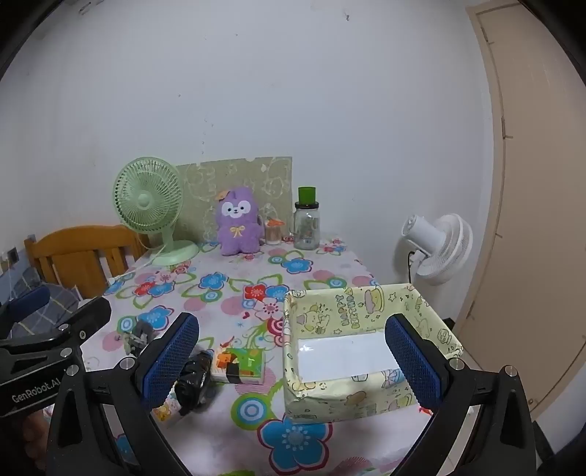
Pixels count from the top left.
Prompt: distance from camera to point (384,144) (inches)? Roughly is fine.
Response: Approx. 29 inches

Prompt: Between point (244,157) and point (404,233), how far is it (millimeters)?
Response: Approx. 628 millimeters

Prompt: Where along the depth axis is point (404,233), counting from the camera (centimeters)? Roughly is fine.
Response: Approx. 75 centimeters

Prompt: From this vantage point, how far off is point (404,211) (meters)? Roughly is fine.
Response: Approx. 0.84 meters

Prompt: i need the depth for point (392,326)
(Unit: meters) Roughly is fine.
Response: Approx. 0.10 meters

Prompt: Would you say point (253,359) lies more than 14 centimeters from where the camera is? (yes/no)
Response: Yes

